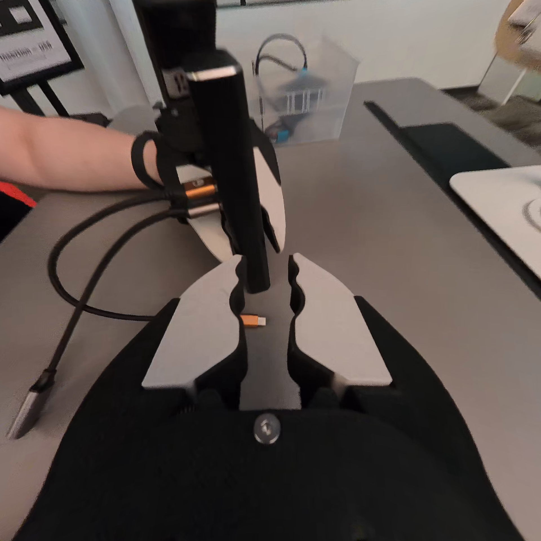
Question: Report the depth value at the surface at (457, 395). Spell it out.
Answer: sixteen centimetres

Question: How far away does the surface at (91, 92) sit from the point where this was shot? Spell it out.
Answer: two hundred seventeen centimetres

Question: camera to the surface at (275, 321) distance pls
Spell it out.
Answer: twenty centimetres

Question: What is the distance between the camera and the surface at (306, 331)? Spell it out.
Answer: eight centimetres

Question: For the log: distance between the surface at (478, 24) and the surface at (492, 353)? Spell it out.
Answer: three hundred forty-nine centimetres

